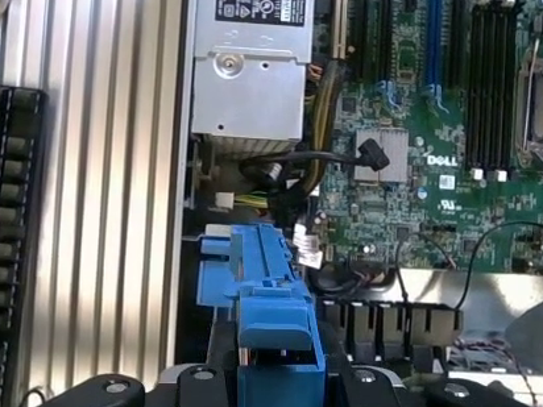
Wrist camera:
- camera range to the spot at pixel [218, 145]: 13 inches
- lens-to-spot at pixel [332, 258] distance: 18 inches
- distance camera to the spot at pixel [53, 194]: 18 inches
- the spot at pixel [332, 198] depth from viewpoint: 18 inches
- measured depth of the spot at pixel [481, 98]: 18 inches
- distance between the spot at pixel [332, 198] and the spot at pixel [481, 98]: 6 inches
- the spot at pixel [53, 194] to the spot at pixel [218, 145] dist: 8 inches
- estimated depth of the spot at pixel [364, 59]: 17 inches
